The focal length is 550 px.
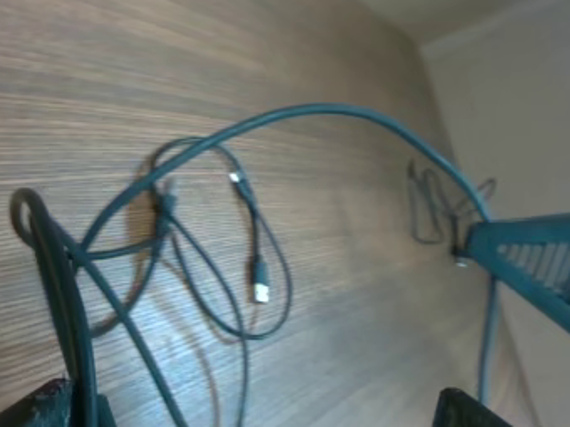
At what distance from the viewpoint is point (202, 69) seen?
403 mm

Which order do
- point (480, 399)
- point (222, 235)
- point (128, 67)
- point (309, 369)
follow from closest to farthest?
1. point (128, 67)
2. point (222, 235)
3. point (309, 369)
4. point (480, 399)

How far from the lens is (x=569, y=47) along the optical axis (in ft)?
2.885

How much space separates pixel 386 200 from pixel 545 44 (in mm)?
474

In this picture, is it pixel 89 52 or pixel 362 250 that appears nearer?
pixel 89 52

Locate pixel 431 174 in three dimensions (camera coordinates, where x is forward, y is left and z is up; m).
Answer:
(0.843, -0.223, 0.059)

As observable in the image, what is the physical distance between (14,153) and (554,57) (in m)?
0.879

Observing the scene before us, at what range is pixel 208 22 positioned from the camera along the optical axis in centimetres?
43.1

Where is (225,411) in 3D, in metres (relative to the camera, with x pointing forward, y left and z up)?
(0.318, 0.035, -0.117)

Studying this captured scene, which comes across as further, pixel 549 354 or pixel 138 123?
pixel 549 354

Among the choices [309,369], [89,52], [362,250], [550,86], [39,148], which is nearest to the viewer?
[39,148]

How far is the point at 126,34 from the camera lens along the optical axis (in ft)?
1.126

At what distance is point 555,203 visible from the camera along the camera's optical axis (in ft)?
2.929

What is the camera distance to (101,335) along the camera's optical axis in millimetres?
262

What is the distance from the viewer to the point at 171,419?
0.929ft

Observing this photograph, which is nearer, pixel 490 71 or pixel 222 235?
pixel 222 235

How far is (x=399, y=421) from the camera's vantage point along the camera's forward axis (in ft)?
1.648

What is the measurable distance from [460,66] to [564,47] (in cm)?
16.1

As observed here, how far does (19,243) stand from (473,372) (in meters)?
0.645

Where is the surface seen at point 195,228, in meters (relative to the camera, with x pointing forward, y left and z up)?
(0.344, 0.057, -0.010)

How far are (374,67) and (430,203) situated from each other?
0.207m

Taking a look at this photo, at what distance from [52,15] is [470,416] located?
300 millimetres

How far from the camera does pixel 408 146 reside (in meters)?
0.776
